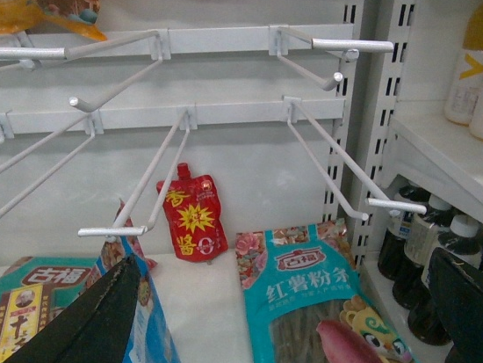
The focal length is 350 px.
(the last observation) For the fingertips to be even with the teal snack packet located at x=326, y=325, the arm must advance 22 cm.
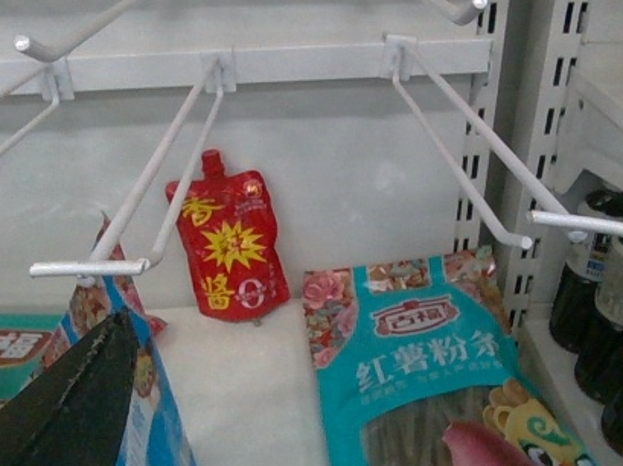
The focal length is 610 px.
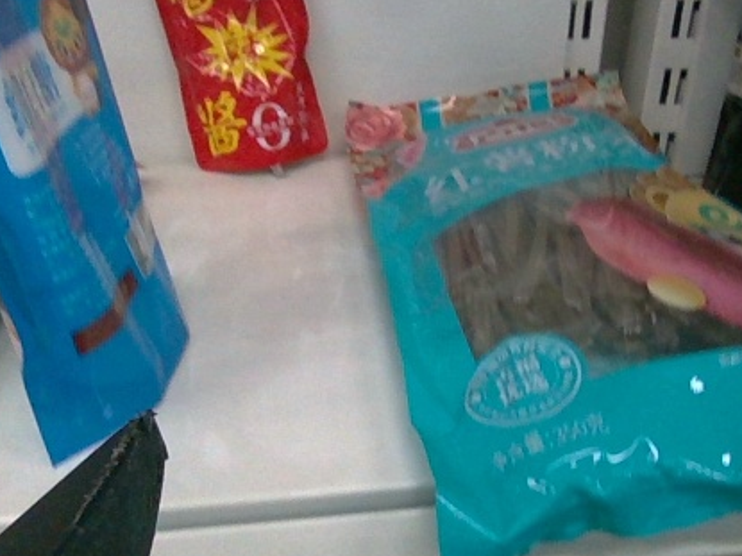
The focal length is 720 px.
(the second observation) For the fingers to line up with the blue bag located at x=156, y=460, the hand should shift 11 cm left.
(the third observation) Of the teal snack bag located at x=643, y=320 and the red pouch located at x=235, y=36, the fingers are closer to the teal snack bag.
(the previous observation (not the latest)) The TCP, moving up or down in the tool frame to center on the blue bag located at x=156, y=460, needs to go 25 cm down.
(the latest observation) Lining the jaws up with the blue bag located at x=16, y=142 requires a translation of 12 cm left and 0 cm up.
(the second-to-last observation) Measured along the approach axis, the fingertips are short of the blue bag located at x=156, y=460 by 16 cm.
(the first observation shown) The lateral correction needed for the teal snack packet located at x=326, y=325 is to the right.
